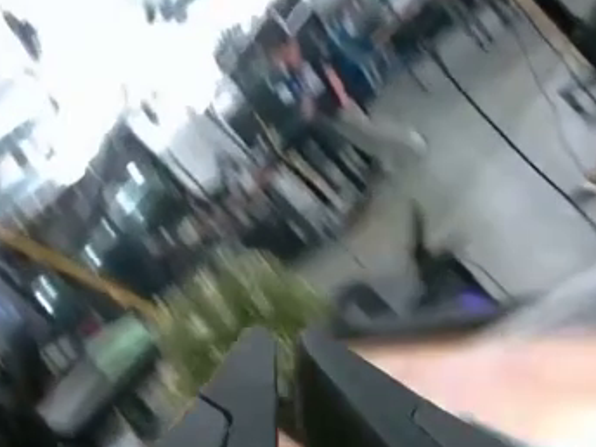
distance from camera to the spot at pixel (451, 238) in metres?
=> 2.21 meters
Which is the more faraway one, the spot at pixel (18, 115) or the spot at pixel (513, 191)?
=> the spot at pixel (18, 115)
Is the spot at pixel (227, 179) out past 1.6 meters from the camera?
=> yes
